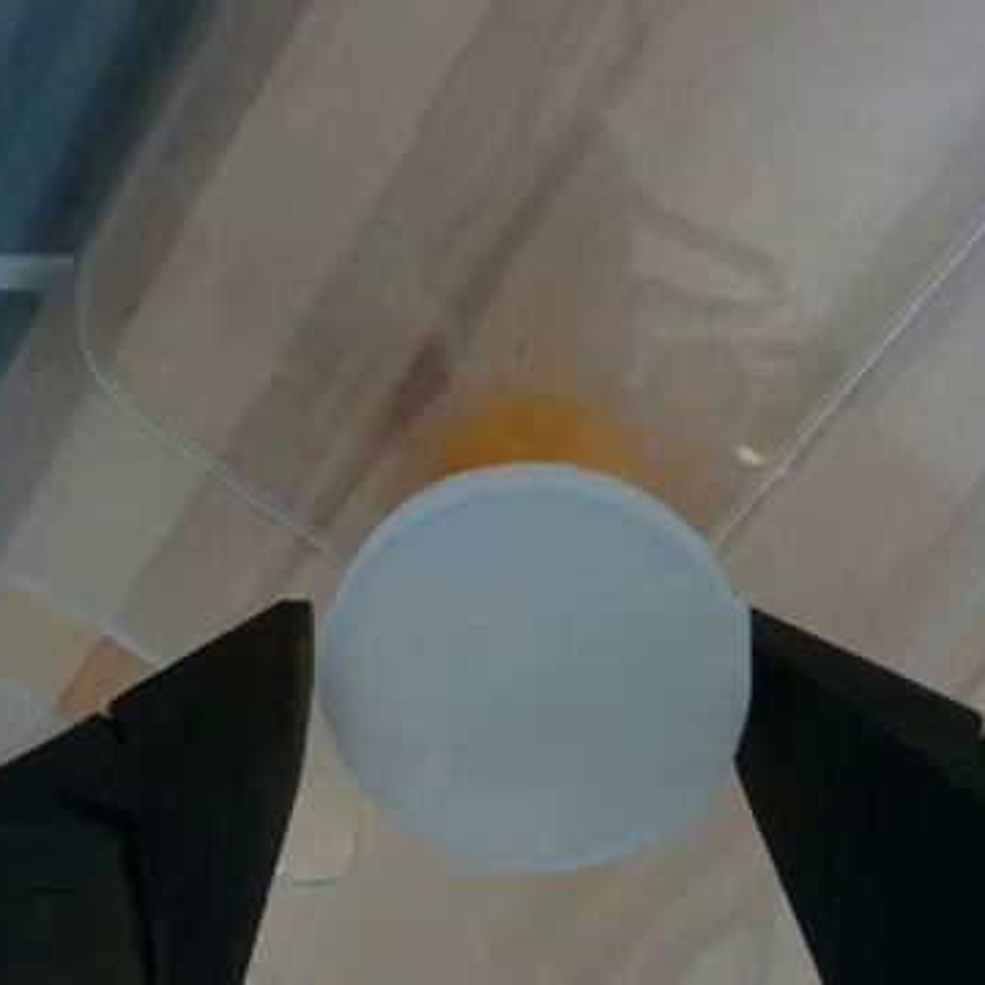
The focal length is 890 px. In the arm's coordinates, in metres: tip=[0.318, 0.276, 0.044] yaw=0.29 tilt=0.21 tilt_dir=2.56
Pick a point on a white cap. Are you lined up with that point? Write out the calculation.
White cap: pixel (534, 666)
Where the gripper would land: (533, 654)
Offset right in the picture: about 0.002 m
Offset up in the picture: about 0.009 m
Picture right, in the arm's axes = (cos(yaw), sin(yaw)) = (cos(0.29), sin(0.29)) = (0.958, 0.286)
Picture up, in the arm's axes = (-sin(yaw), cos(yaw)) = (-0.286, 0.958)
Move = offset right * picture right + offset up * picture up = 0.002 * (0.958, 0.286) + 0.009 * (-0.286, 0.958) = (-0.001, 0.009) m
Goal = tip + move = (0.318, 0.276) + (-0.001, 0.009) = (0.317, 0.285) m
Distance to move = sqrt((-0.001)^2 + 0.009^2) = 0.009 m
Lined up (within 0.02 m)? 0.009 < 0.02, so yes
